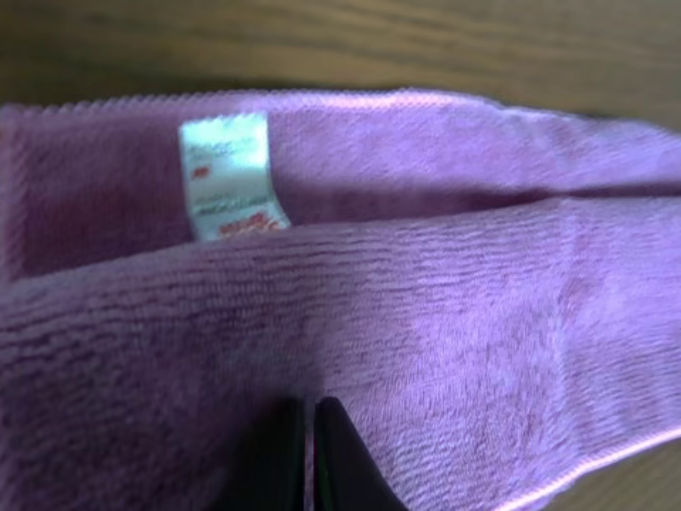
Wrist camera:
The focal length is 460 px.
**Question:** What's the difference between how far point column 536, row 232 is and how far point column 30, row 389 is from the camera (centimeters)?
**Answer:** 6

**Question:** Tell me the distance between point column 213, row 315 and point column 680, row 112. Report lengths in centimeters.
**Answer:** 27

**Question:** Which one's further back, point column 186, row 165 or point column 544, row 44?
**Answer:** point column 544, row 44

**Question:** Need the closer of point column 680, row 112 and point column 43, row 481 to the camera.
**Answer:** point column 43, row 481

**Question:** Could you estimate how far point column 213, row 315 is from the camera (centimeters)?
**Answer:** 8

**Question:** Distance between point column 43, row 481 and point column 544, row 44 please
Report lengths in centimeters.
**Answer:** 21

